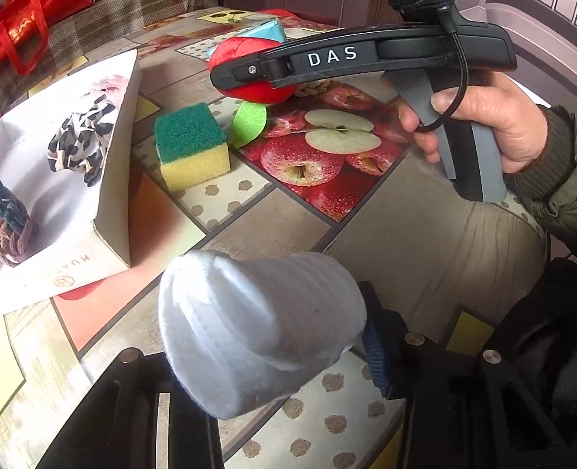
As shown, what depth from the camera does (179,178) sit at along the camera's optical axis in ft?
0.519

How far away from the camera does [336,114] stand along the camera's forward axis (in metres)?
0.221

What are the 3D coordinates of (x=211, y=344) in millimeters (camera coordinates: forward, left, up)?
(63, 20, -28)

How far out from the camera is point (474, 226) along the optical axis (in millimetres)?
162

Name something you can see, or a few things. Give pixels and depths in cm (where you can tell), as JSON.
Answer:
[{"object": "door", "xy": [574, 27]}, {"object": "rolled white sock", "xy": [256, 332], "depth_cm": 6.3}, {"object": "green-and-yellow sponge", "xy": [192, 147], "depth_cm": 14.8}]

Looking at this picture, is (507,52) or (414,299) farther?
(414,299)

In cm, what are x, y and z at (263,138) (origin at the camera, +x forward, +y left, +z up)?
(19.7, 2.0, 7.4)

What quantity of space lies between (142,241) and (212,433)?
0.123m

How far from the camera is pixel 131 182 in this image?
169 millimetres

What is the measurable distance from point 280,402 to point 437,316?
0.304ft

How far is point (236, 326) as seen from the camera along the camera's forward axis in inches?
2.49

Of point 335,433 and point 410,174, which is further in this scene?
point 410,174

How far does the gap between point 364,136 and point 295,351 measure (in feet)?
0.620

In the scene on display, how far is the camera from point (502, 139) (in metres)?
0.119

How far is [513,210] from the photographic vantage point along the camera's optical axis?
17.3 cm

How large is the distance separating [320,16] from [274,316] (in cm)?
92.1

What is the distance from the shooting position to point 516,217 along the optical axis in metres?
0.169

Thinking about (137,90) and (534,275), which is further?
(137,90)
